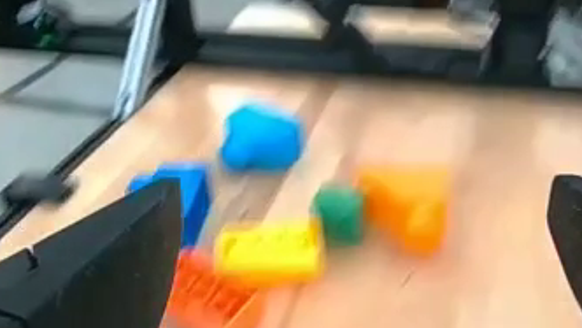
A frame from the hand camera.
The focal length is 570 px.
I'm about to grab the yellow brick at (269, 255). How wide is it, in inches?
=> ~1.5 in
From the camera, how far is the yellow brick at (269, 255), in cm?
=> ~35.2 cm
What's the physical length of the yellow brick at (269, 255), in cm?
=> ~6.8 cm
